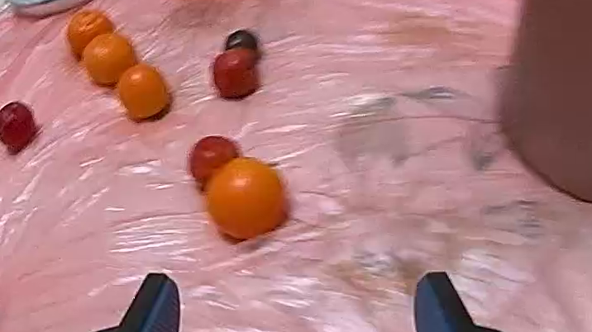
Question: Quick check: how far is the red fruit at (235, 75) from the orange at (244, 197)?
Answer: Just about 118 mm.

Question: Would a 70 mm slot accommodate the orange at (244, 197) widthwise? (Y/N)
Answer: Y

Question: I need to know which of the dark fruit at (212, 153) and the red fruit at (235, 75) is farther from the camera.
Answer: The red fruit, I'd say.

